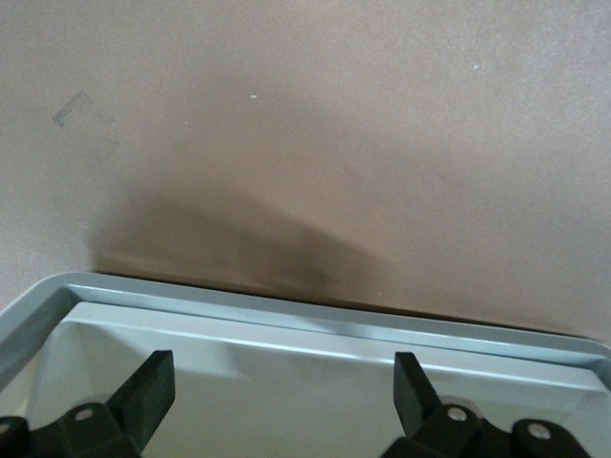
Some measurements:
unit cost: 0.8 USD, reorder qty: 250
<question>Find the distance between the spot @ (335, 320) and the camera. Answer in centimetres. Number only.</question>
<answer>17.1</answer>
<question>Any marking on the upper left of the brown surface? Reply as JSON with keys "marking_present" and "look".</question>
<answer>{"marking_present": true, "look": "faint dark smudge or scuff"}</answer>
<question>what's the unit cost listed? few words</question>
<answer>0.8 USD</answer>
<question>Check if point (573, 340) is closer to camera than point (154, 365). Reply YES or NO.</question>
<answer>NO</answer>
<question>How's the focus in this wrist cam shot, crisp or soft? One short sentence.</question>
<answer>The image is a bit soft and grainy.</answer>
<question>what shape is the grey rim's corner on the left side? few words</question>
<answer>rounded</answer>
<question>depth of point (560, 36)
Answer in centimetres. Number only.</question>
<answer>12.4</answer>
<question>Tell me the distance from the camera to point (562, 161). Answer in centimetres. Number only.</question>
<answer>14.4</answer>
